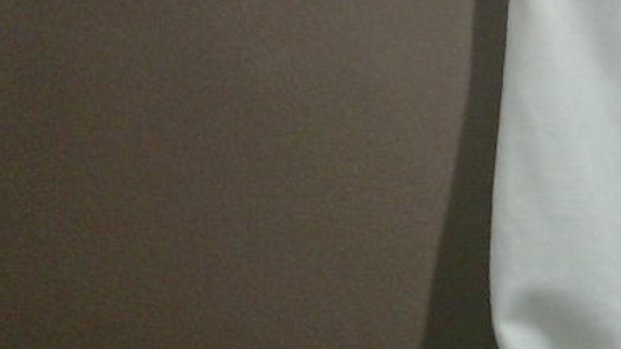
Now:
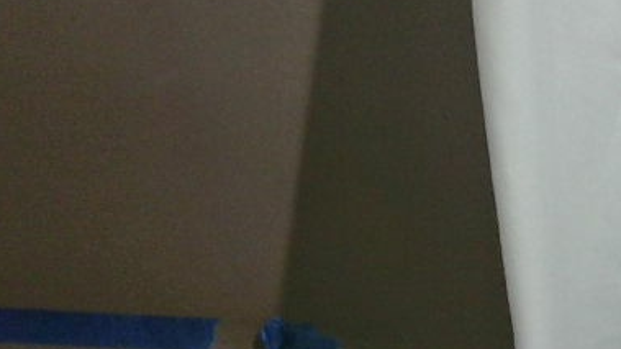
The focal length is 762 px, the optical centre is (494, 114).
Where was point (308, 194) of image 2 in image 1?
[460, 226]
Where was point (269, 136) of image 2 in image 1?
[409, 146]
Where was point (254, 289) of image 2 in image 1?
out of view
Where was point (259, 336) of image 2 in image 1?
out of view
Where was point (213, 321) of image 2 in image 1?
out of view
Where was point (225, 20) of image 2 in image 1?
out of view
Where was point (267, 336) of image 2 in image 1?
out of view
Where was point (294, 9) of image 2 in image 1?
out of view
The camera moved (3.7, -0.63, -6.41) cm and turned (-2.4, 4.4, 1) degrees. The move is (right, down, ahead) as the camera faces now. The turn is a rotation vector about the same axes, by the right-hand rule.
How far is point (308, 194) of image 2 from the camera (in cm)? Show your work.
In image 1: (460, 226)
Lens distortion: small
Corrected for the turn = (460, 226) rotated by (2.4, -4.4, -1) degrees = (403, 195)
Disparity in x = 403 - 308 = 95 px
Pixels from centre = 403 - 494 = -91 px
Depth = (focal length * move right - pixels from centre * move ahead) / disparity = (762 * 3.7 - (-91) * (-6.41)) / 95 = (2819.4 - 583.31) / 95 = 2236.09 / 95 = 23.5 cm
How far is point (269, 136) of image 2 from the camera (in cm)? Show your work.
In image 1: (409, 146)
Lens distortion: small
Corrected for the turn = (409, 146) rotated by (2.4, -4.4, -1) degrees = (350, 116)
Disparity in x = 350 - 269 = 81 px
Pixels from centre = 350 - 494 = -144 px
Depth = (focal length * move right - pixels from centre * move ahead) / disparity = (762 * 3.7 - (-144) * (-6.41)) / 81 = (2819.4 - 923.04) / 81 = 1896.36 / 81 = 23.4 cm
